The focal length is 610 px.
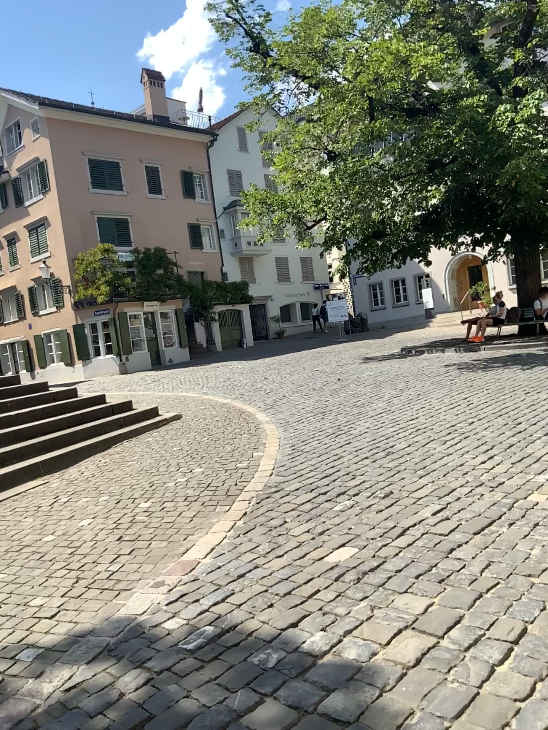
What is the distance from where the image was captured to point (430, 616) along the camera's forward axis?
2555 millimetres

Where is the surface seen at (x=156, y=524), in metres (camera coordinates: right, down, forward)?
(-0.82, 1.12, 4.22)

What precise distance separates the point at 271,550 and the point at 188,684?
1.27 metres

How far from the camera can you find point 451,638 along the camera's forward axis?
2361mm

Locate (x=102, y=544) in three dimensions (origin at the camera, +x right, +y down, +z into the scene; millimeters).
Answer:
(-1118, 1180, 3945)

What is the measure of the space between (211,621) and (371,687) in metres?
0.90

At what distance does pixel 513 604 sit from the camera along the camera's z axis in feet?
8.39

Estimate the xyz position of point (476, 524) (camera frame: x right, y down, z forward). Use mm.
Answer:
(1150, 924, 3471)

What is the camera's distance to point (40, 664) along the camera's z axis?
2.62 meters

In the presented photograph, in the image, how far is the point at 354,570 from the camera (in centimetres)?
310

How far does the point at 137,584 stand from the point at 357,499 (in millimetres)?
1600

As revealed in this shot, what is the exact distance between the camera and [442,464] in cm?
471

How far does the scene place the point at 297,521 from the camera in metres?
3.94

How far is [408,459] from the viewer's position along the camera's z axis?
4992 millimetres

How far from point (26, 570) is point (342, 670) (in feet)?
7.19

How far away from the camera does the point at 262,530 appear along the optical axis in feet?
12.8
